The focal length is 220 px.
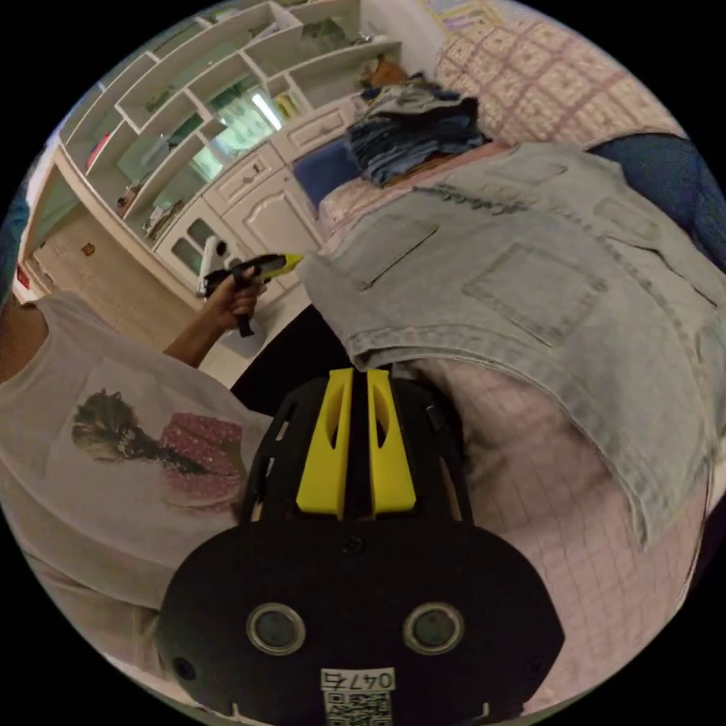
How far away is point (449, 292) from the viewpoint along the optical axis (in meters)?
0.430

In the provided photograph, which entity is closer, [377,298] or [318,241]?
[377,298]

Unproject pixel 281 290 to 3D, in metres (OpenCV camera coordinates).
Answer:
(-1.138, -1.023, 2.936)

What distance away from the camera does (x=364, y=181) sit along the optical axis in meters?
1.390

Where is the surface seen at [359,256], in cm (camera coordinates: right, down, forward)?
(-1.4, -35.1, 69.3)

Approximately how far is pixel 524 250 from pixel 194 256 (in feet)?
10.484

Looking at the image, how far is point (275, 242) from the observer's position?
237.3 centimetres

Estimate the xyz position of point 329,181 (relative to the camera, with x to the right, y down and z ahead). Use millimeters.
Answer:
(-292, -1513, 1522)

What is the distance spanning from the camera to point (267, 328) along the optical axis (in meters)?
2.926

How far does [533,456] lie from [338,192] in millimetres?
2003

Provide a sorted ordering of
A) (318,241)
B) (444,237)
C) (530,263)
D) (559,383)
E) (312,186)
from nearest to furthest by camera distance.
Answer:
(559,383), (530,263), (444,237), (312,186), (318,241)

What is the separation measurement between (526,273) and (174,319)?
3683 mm

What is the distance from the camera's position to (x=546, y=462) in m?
0.222

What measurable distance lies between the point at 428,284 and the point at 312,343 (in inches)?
13.94

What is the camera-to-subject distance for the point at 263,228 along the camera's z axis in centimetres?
221.4

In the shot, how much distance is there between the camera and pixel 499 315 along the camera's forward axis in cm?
34.8

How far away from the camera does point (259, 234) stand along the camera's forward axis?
2.252m

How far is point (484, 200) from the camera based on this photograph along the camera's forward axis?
0.569 metres

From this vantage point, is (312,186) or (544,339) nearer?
(544,339)

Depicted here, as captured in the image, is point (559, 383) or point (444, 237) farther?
point (444, 237)

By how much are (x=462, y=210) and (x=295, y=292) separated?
272.6cm

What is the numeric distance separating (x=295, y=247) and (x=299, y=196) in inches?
24.09

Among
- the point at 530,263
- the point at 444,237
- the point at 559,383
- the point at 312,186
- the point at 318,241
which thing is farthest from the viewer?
the point at 318,241
